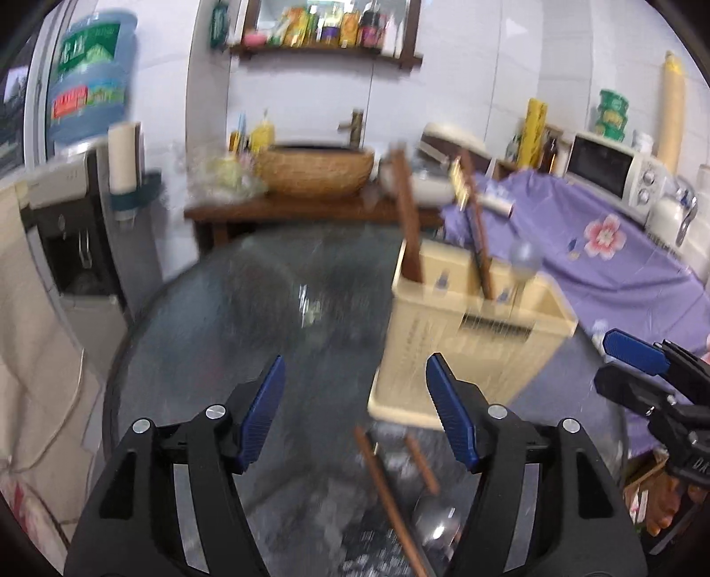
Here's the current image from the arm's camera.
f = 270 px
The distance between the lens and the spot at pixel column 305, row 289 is 0.421 m.
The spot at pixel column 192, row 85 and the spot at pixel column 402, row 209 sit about 0.804 m from each other.
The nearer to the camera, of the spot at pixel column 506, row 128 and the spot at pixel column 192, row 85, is the spot at pixel column 192, row 85.
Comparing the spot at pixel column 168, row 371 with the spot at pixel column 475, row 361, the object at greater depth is the spot at pixel column 168, row 371.
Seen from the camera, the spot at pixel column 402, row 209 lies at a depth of 0.203 m.
